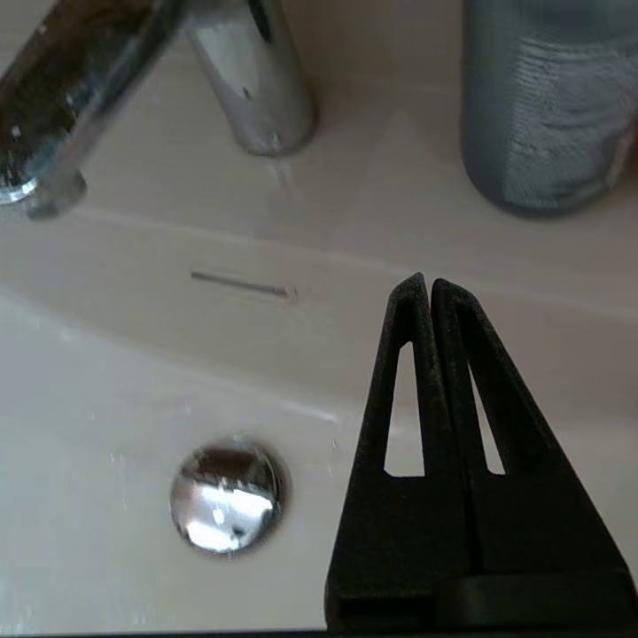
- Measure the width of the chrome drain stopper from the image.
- roughly 6.7 cm
